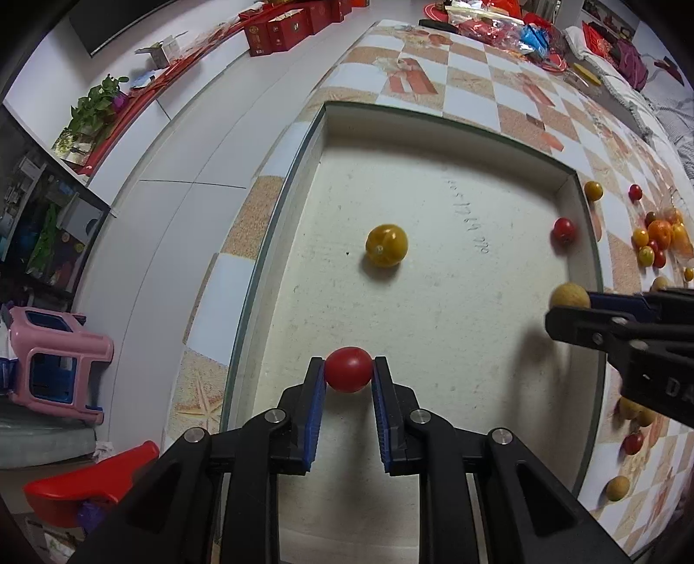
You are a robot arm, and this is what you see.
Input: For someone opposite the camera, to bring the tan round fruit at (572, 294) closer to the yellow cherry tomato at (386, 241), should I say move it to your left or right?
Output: Right.
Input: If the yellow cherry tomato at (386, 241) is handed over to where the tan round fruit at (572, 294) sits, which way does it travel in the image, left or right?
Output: Right.
